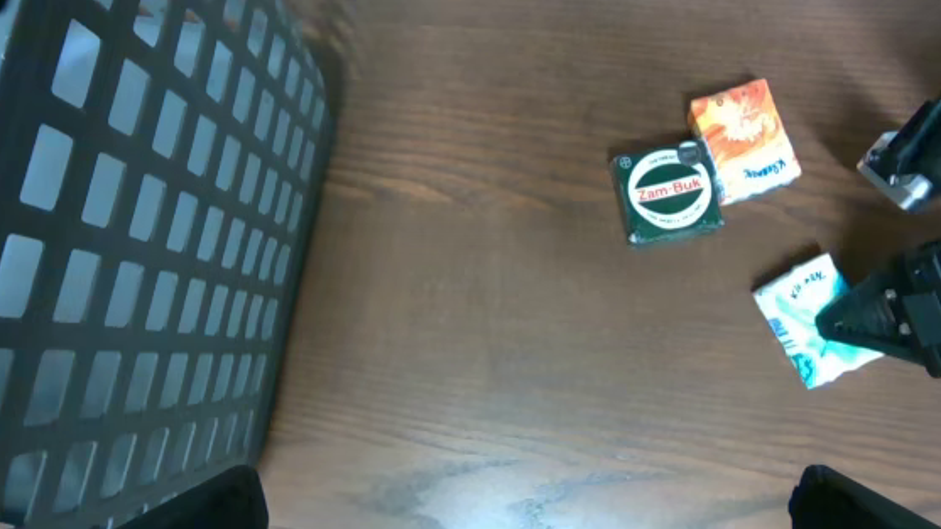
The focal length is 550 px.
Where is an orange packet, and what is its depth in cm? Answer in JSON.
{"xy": [734, 117], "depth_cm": 37.2}
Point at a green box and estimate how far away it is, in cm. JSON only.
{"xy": [666, 176], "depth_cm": 37.3}
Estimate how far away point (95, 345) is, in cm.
20.0
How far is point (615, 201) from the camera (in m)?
0.398
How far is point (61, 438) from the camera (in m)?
0.192
